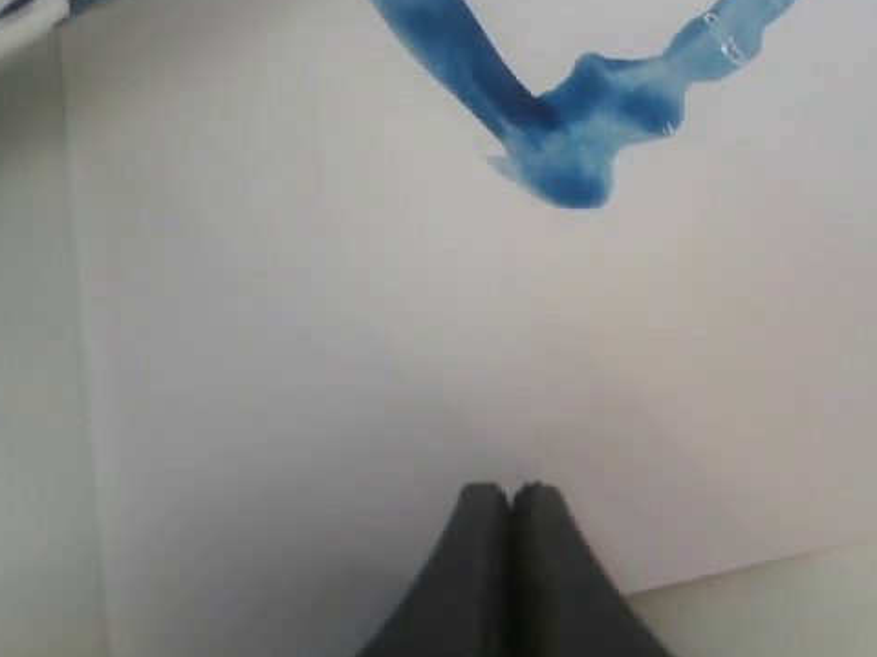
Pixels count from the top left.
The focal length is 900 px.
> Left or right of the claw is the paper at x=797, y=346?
right
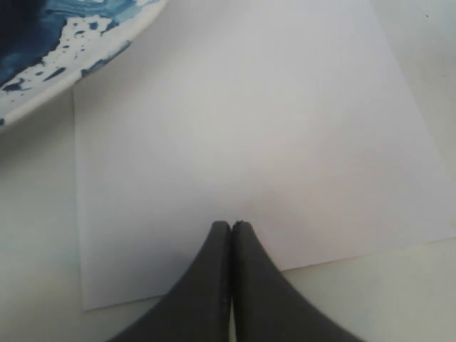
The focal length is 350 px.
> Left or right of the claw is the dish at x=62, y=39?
left
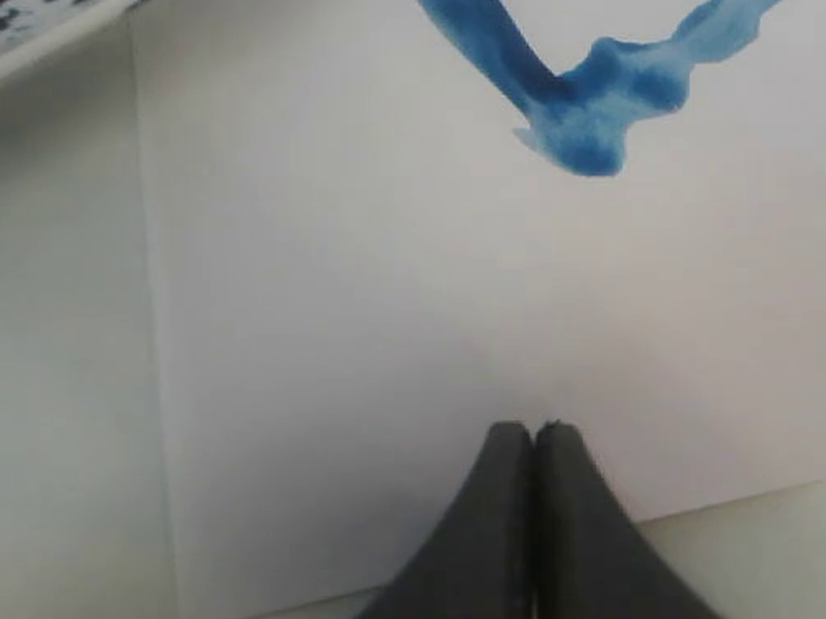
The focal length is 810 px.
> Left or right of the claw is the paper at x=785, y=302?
right
